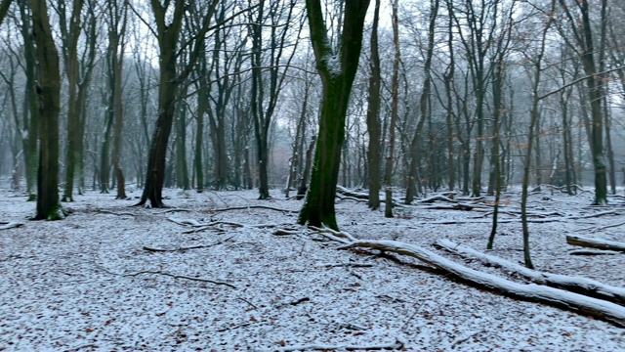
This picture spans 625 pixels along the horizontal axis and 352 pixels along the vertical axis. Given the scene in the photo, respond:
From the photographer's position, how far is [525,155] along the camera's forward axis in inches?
274

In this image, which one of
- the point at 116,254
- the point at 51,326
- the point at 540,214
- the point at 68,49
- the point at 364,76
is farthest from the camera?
the point at 364,76

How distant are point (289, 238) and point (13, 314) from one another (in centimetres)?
488

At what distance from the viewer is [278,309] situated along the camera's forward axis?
5.13m

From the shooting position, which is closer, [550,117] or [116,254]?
[116,254]

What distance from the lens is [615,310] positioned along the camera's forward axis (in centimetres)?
447

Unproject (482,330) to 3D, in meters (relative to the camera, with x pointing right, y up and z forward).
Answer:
(1.78, -1.61, 4.51)

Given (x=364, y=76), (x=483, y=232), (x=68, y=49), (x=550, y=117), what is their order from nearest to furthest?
(x=483, y=232) → (x=68, y=49) → (x=364, y=76) → (x=550, y=117)

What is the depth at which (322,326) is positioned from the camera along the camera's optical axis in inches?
184

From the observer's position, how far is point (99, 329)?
4.49 meters

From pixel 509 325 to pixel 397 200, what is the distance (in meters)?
14.9

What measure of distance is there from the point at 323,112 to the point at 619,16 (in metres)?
19.1

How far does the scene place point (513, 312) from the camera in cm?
496

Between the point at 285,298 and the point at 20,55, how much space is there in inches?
1029

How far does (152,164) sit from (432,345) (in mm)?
11924

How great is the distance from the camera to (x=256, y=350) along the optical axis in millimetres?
4109

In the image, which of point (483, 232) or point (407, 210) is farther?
point (407, 210)

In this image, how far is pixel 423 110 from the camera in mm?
18625

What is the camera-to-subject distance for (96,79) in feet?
111

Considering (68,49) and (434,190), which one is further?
(434,190)

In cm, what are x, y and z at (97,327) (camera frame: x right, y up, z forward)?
(-226, -158, 454)

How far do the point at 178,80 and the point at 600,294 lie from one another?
41.3ft

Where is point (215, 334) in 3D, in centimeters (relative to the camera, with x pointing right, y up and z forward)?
(-100, -164, 447)
